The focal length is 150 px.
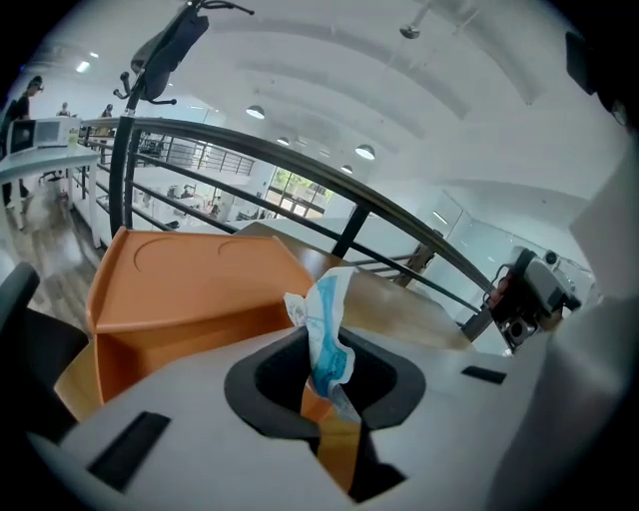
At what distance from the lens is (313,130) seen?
180.35 inches

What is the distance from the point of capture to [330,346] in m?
0.084

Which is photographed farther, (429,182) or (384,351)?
(429,182)

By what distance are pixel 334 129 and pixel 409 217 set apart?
18.961ft

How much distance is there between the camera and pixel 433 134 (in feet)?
8.839

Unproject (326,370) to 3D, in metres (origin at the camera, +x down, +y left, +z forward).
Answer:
(0.073, -0.004, 0.082)

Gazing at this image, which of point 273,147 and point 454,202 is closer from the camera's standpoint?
point 273,147

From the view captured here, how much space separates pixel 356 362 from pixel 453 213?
4978 millimetres

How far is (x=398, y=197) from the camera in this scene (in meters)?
4.292

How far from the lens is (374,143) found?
172.36 inches

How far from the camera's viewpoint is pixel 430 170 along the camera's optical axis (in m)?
3.040

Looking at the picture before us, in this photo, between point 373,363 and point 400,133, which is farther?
point 400,133

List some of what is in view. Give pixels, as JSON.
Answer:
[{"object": "open orange box", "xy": [190, 284]}]

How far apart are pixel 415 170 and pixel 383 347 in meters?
5.147

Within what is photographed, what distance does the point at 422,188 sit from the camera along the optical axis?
10.771ft

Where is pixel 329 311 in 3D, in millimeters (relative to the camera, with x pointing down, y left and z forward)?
(35, -6, 90)

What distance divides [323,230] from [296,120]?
19.996 feet

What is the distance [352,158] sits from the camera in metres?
5.248
